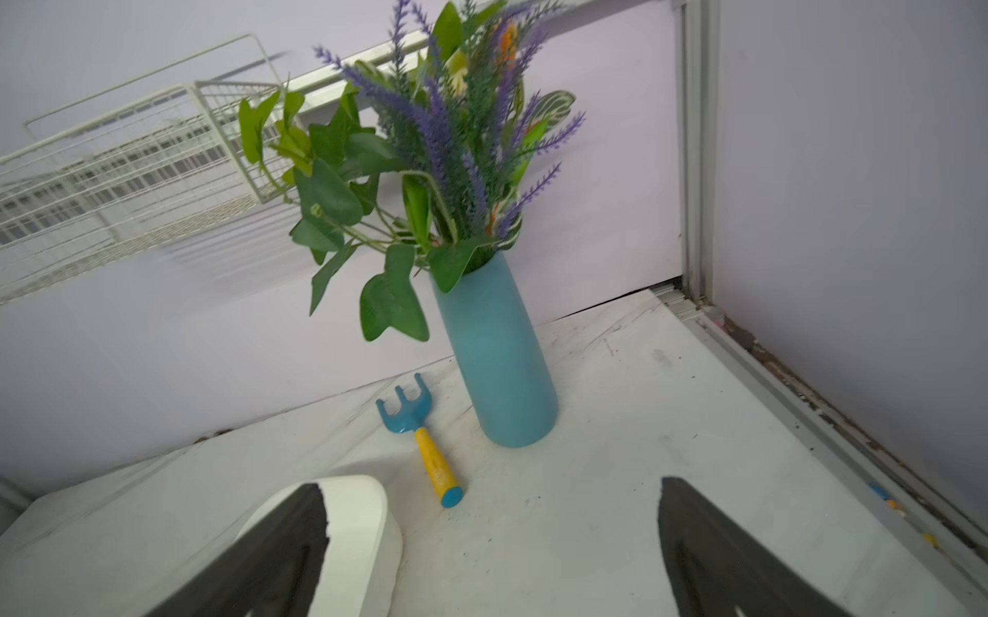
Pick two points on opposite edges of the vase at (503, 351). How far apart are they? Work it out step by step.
Physical span ~ 8.3 cm
Edge pixels: (459, 368), (537, 339)
Span in pixels = sqrt((537 - 459)**2 + (368 - 339)**2) = 83 px
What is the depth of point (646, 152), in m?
0.451
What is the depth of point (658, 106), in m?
0.427
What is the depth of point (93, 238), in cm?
43.2
